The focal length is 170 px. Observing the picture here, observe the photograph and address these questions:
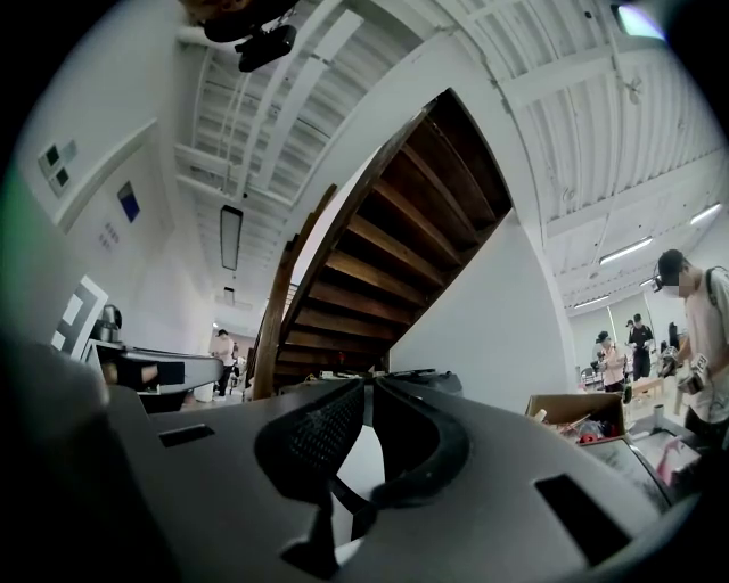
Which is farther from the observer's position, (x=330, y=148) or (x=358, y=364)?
(x=358, y=364)

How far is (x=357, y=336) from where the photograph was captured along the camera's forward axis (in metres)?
1.945

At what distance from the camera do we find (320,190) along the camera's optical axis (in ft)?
4.486

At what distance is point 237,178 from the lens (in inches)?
44.60

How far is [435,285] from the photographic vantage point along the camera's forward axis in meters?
1.847

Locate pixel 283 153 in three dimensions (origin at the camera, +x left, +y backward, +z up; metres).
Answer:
(0.797, -1.249, 1.247)

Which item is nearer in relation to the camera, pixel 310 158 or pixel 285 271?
pixel 310 158

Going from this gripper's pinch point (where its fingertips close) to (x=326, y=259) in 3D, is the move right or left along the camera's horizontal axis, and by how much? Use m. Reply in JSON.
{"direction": "left", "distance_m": 0.299}

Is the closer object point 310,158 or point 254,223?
point 310,158

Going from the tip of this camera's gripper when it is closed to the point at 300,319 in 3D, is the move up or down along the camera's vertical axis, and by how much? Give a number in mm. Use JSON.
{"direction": "down", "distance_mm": 225}

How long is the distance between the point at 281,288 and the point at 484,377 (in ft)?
7.331

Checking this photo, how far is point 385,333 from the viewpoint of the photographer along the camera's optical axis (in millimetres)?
2090

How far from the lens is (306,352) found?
1.909 metres

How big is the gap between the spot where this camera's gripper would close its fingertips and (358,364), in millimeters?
2452

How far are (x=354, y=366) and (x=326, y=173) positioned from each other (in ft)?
7.501

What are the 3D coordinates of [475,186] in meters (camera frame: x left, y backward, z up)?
(-0.935, -1.250, 0.903)

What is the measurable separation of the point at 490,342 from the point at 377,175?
1.704m

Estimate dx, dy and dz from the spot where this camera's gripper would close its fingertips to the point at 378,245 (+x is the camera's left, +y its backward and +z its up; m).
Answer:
(-0.077, -1.174, 0.379)

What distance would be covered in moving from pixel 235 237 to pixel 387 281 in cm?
183.2

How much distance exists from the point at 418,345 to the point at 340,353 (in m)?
0.936

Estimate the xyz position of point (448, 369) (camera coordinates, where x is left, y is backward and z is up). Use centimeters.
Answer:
(-83.5, -164.2, -86.4)

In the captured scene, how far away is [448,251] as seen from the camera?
62.70 inches

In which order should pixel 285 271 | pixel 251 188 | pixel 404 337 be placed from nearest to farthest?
pixel 251 188
pixel 285 271
pixel 404 337

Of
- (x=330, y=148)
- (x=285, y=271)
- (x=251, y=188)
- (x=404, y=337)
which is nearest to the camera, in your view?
(x=330, y=148)

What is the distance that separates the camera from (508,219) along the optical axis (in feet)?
5.022

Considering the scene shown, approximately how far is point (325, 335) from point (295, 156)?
6.035ft

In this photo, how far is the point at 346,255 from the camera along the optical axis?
4.433 feet
